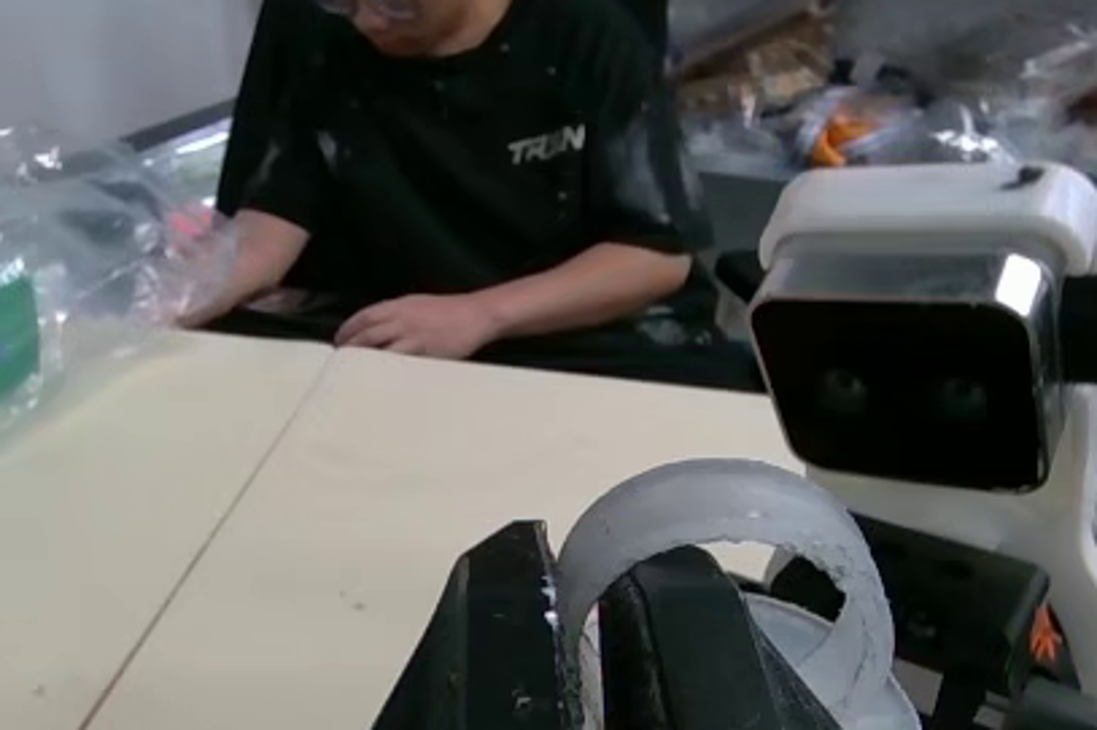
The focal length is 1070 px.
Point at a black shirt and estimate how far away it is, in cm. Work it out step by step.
Position in the image: (497, 162)
Opposite edges: (260, 172), (666, 99)
Size in the image = √((666 - 260)² + (172 - 99)²) = 413 px
Actual size ≈ 43.1 cm
Depth = focal length × actual size / size in the image = 1070 × 43.1 / 413 = 111.7 cm
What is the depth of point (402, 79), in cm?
107.5
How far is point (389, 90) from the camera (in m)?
1.084
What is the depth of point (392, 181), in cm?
110.4
